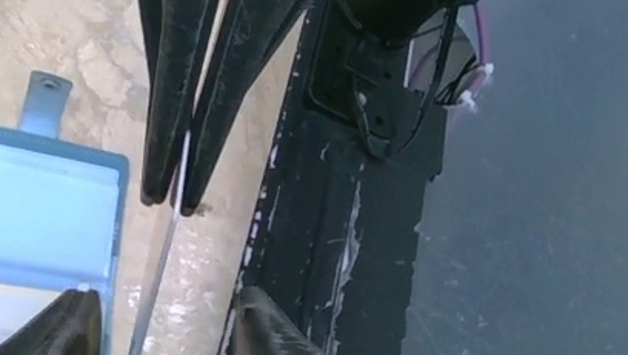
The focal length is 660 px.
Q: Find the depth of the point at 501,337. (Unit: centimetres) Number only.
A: 45.7
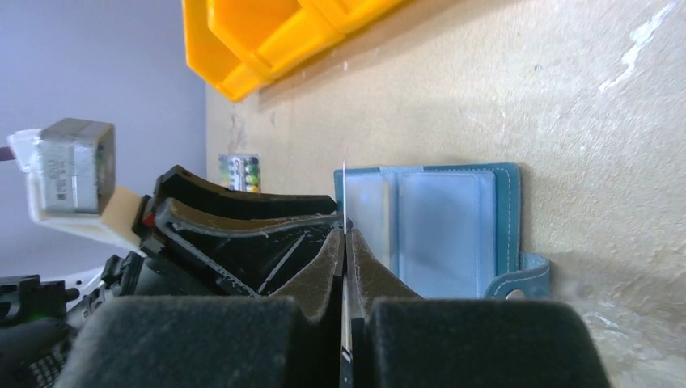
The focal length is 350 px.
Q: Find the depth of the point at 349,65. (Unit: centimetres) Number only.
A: 26.3
